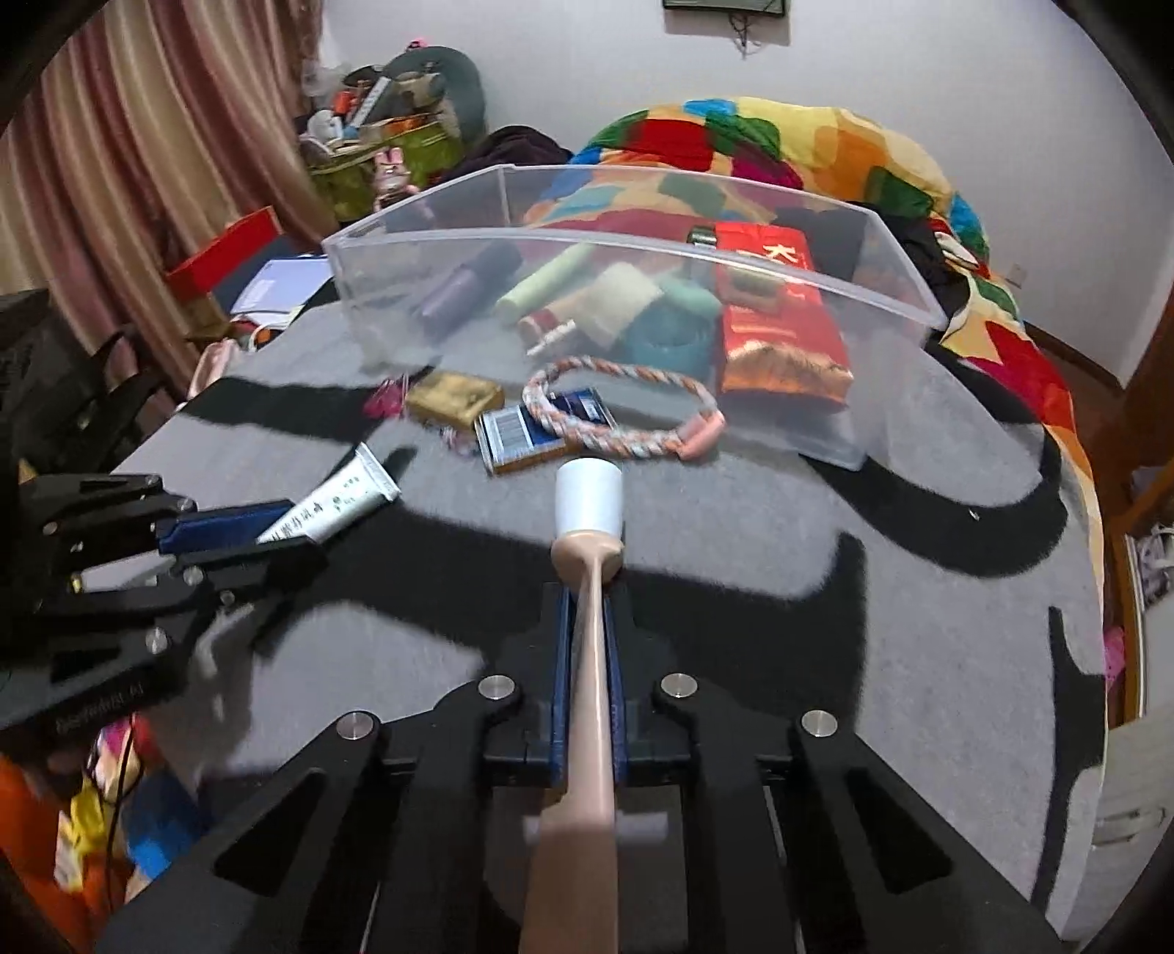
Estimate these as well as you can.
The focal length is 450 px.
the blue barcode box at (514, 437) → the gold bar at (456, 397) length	3.7 cm
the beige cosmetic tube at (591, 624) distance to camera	9.8 cm
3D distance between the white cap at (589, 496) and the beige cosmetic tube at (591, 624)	3.8 cm
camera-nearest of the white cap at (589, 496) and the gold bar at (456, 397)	The white cap
